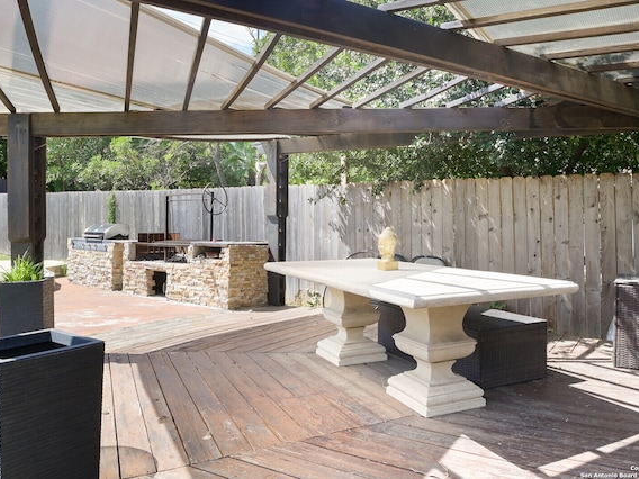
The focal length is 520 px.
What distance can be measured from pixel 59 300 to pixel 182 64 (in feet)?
20.2

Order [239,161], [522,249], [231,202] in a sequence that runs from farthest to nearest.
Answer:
[239,161], [231,202], [522,249]

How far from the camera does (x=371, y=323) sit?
4.13 m

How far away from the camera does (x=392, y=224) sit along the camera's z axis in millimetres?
6529

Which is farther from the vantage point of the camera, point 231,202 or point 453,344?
point 231,202

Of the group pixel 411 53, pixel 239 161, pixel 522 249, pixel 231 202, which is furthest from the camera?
pixel 239 161

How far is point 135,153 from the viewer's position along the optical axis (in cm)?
1480

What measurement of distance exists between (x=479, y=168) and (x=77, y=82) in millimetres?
4941

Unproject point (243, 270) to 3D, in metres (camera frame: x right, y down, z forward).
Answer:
(-1.15, 0.47, 7.83)

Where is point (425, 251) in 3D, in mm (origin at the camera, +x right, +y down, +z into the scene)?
(1252, 139, 6085)

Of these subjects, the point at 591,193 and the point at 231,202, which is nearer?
the point at 591,193

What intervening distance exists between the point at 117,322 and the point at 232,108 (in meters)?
3.58

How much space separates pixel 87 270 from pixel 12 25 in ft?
25.8

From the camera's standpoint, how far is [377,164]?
7.08 meters

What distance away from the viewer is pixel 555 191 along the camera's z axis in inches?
202

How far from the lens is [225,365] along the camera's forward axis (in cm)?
394

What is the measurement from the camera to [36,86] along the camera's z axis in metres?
4.70

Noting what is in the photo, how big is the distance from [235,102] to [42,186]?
2.05 meters

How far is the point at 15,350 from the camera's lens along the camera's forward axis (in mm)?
2191

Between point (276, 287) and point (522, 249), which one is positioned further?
point (276, 287)

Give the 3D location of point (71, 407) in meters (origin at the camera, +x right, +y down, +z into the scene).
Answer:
(-0.92, 0.62, 1.91)

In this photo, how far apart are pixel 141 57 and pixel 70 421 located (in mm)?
3089

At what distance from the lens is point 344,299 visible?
4.08 meters
